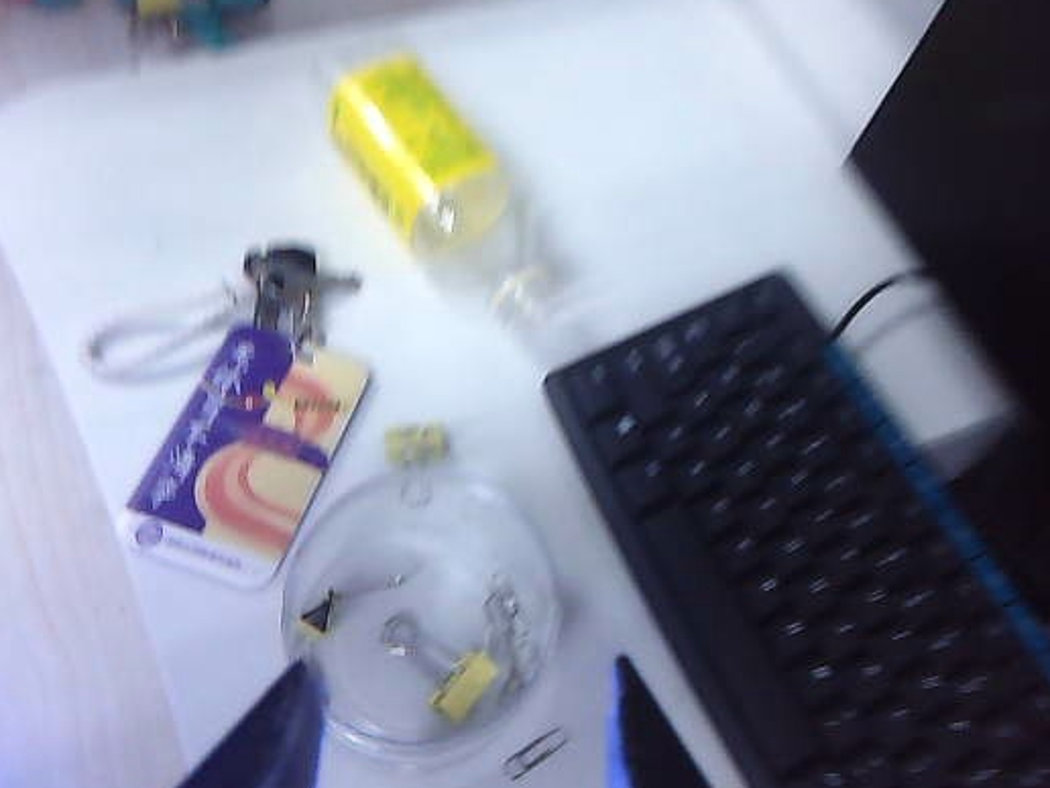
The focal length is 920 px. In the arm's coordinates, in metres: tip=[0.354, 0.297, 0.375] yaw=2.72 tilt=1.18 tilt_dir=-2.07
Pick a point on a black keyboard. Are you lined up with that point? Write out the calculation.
Black keyboard: at (865, 660)
Spot straight below the gripper: below the picture
Offset right in the picture ≈ 0.189 m
Offset up in the picture ≈ 0.082 m
Picture right, in the arm's axes = (cos(yaw), sin(yaw)) = (cos(2.72), sin(2.72)) = (-0.912, 0.409)
Picture up, in the arm's axes = (-sin(yaw), cos(yaw)) = (-0.409, -0.912)
Move = offset right · picture right + offset up · picture up = 0.189 · (-0.912, 0.409) + 0.082 · (-0.409, -0.912) = (-0.206, 0.003) m
New position = tip + move = (0.354, 0.297) + (-0.206, 0.003) = (0.148, 0.300) m
Distance to move = √((-0.206)² + 0.003²) = 0.206 m
Lined up (within 0.02 m)? 0.206 ≥ 0.02, so no
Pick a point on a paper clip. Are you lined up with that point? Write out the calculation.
Paper clip: at (544, 746)
Spot straight below the gripper: below the picture
Offset right in the picture ≈ 0.061 m
Offset up in the picture ≈ 0.048 m
Picture right, in the arm's axes = (cos(yaw), sin(yaw)) = (cos(2.72), sin(2.72)) = (-0.912, 0.409)
Picture up, in the arm's axes = (-sin(yaw), cos(yaw)) = (-0.409, -0.912)
Move = offset right · picture right + offset up · picture up = 0.061 · (-0.912, 0.409) + 0.048 · (-0.409, -0.912) = (-0.075, -0.019) m
New position = tip + move = (0.354, 0.297) + (-0.075, -0.019) = (0.279, 0.278) m
Distance to move = √((-0.075)² + (-0.019)²) = 0.077 m
Lined up (within 0.02 m)? 0.077 ≥ 0.02, so no
